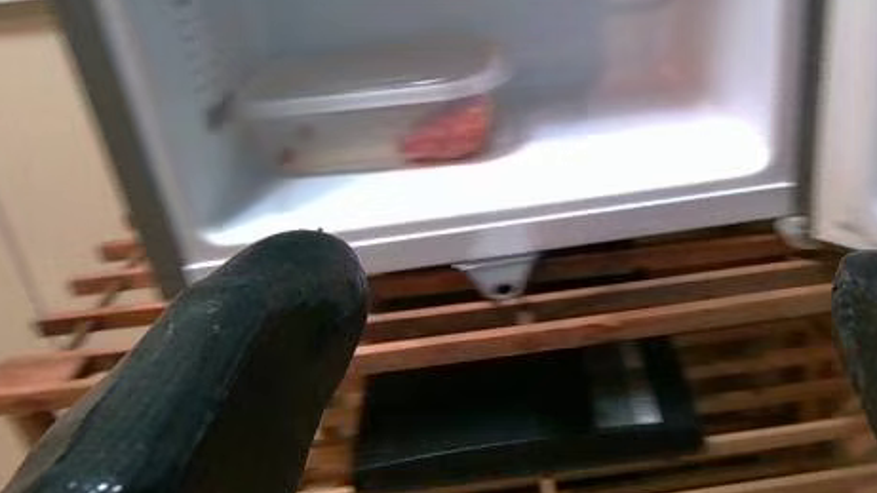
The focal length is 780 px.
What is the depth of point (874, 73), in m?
0.348
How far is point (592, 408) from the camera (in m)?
0.576
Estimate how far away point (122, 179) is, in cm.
43.7
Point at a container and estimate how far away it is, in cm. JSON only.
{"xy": [402, 105], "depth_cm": 51.3}
